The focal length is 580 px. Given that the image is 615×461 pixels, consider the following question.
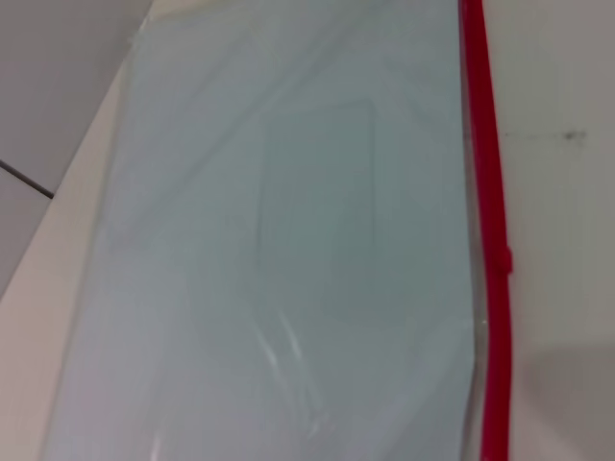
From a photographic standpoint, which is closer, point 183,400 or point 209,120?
point 183,400

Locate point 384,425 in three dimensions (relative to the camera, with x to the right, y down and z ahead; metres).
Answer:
(0.033, 0.077, 0.235)

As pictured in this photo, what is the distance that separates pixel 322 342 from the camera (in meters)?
0.261

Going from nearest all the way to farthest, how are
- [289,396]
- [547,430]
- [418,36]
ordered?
1. [547,430]
2. [289,396]
3. [418,36]

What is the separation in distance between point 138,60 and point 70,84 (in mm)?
49

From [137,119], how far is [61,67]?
56 millimetres

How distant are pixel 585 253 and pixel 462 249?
4.7 cm

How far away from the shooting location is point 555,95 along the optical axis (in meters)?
0.265

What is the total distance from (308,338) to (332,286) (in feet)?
0.086

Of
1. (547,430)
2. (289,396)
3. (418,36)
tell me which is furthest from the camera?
(418,36)

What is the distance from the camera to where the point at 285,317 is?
0.274 metres

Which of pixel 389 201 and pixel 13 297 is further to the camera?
pixel 13 297

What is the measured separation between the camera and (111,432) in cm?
28.8

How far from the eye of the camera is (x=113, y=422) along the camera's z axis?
0.952 ft

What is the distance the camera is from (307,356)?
26.1 cm

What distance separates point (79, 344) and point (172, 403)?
0.243ft

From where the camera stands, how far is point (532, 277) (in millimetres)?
236

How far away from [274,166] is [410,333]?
0.120 meters

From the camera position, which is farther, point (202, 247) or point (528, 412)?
point (202, 247)

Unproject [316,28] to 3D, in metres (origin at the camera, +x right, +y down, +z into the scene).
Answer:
(0.009, -0.120, 0.344)

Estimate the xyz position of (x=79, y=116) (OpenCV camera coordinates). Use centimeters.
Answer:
(-14.6, -7.7, 38.9)

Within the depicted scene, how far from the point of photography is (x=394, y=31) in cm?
31.8

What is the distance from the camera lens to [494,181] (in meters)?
0.259
